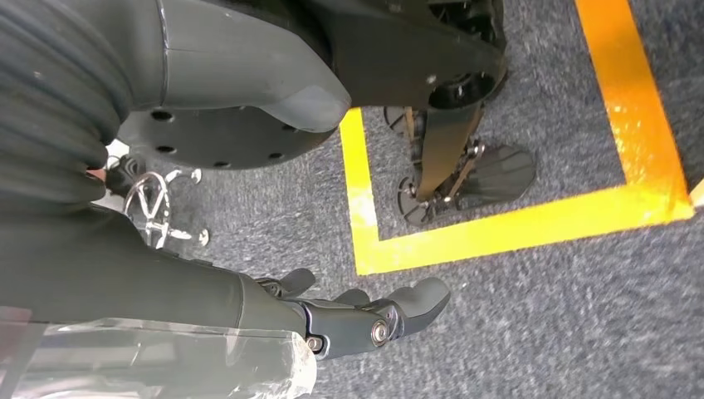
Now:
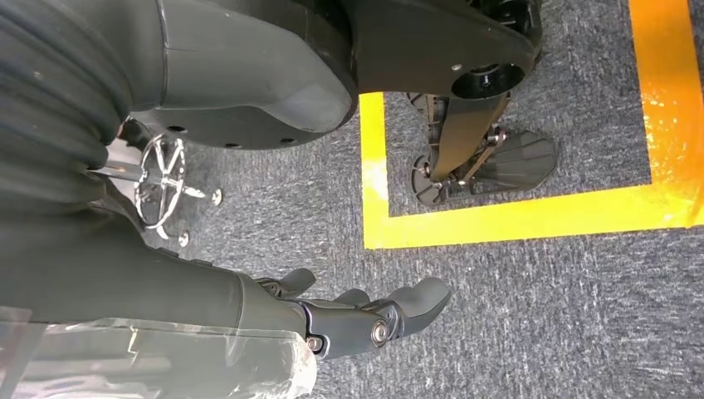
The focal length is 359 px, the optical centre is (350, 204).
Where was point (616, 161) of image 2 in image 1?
[591, 166]
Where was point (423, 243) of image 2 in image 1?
[416, 263]
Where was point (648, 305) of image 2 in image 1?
[642, 303]
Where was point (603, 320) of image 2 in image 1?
[601, 323]
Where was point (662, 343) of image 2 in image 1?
[662, 340]
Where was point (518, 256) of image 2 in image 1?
[510, 267]
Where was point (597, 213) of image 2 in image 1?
[580, 217]
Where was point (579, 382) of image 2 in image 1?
[587, 389]
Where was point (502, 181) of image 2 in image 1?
[486, 195]
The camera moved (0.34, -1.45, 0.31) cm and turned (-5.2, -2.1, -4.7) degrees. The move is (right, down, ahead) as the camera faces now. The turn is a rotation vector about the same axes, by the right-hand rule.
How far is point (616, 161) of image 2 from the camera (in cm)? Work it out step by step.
Same point in image 1: (591, 166)
Lens distortion: small
With the camera's turn undone = (591, 166) rotated by (5.2, 2.1, 4.7) degrees = (617, 153)
Shift in y = 153 − 161 = -8 px, too small to triangulate
Depth ≈ 63.5 cm
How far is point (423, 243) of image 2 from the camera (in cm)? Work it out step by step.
Same point in image 1: (416, 263)
Lens distortion: small
With the camera's turn undone = (416, 263) rotated by (5.2, 2.1, 4.7) degrees = (425, 236)
Shift in y = 236 − 243 = -7 px, too small to triangulate
Depth ≈ 84.2 cm
